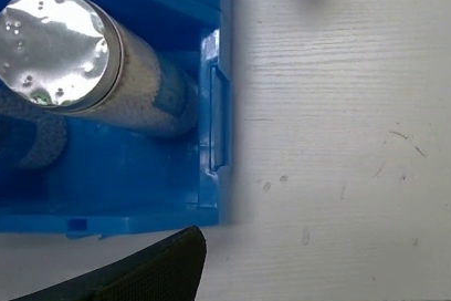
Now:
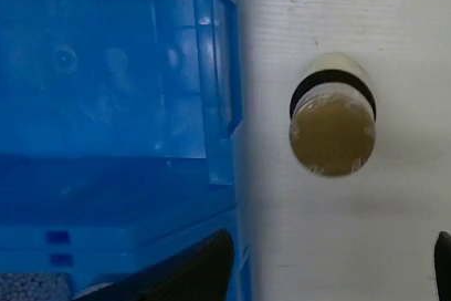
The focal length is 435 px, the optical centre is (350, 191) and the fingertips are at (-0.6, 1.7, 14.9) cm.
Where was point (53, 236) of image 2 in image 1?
out of view
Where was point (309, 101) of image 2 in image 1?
out of view
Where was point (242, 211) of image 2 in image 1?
[226, 33]
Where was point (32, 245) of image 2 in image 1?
out of view
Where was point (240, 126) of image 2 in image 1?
out of view
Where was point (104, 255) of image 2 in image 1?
out of view
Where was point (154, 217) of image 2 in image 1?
out of view
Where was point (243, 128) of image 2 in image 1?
out of view
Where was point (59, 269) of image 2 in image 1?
out of view
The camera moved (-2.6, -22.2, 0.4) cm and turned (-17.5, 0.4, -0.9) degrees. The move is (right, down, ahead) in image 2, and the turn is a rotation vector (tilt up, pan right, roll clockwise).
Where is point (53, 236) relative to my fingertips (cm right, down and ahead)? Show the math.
Same point in image 1: out of view, so can't triangulate
Estimated depth: about 18.8 cm
Right of the camera: about -13.0 cm
Down from the camera: about 2.0 cm
From the fingertips = (right, down, depth) - fingertips = (-13.0, 2.0, 18.8) - (-0.6, 1.7, 14.9) = (-12.4, 0.3, 3.9) cm
Would closing now pinch that exact spot? no
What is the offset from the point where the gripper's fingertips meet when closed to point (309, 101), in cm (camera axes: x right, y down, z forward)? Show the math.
Same point in image 1: out of view, so can't triangulate
Estimated depth: about 13.5 cm
Right of the camera = (x - centre x) * depth / focal length = (309 - 350) * 13.5 / 435 = -1.3 cm
Down from the camera = (y - centre y) * depth / focal length = (101 - 191) * 13.5 / 435 = -2.8 cm
From the fingertips = (right, down, depth) - fingertips = (-1.3, -2.8, 13.5) - (-0.6, 1.7, 14.9) = (-0.7, -4.5, -1.4) cm
Would closing now pinch that exact spot? no
